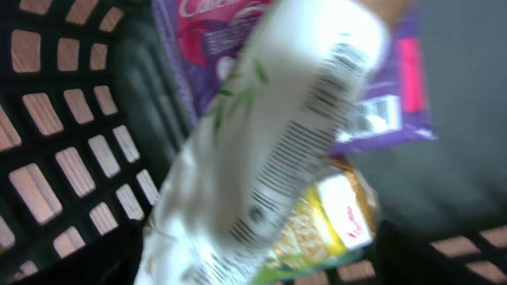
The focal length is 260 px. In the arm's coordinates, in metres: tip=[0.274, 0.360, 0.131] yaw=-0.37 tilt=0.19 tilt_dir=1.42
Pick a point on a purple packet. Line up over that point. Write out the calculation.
Purple packet: pixel (204, 27)
Spot straight below the gripper: (252, 230)
Error right in the picture ≈ -0.027 m
Error up in the picture ≈ 0.080 m
Picture right, in the arm's axes = (cos(yaw), sin(yaw)) = (cos(-0.37), sin(-0.37)) = (0.932, -0.362)
Picture up, in the arm's axes = (-sin(yaw), cos(yaw)) = (0.362, 0.932)
Move = error right × picture right + error up × picture up = -0.027 × (0.932, -0.362) + 0.080 × (0.362, 0.932) = (0.004, 0.084) m
Target = tip + move = (0.274, 0.360) + (0.004, 0.084) = (0.278, 0.444) m
Length of the move = √(0.004² + 0.084²) = 0.084 m
Lined up to begin with (within 0.02 m)? 0.084 ≥ 0.02, so no
